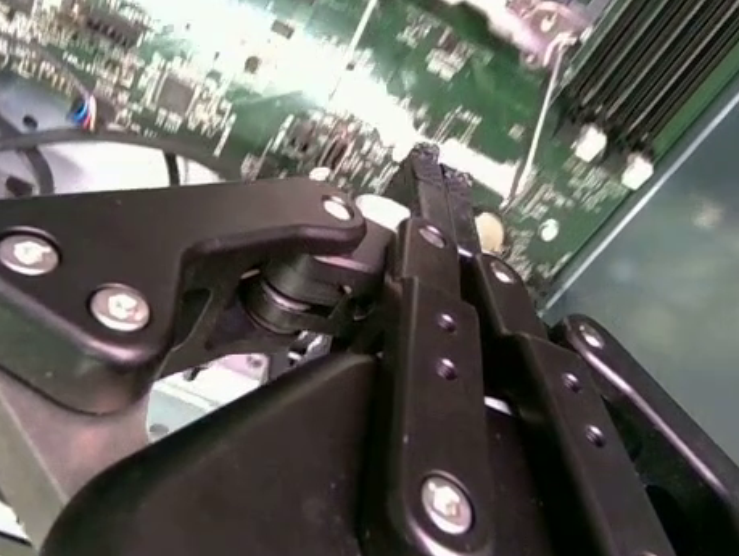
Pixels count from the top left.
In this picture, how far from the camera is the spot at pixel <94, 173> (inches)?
10.2 in, roughly.
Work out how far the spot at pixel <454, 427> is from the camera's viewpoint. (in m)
About 0.074 m from the camera.
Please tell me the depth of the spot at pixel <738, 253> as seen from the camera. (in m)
About 0.181 m from the camera.
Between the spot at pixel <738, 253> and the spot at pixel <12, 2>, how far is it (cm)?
Roughly 24.2 cm.
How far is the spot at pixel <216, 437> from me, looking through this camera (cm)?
Its depth is about 6.7 cm.
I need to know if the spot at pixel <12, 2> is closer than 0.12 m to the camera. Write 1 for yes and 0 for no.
0
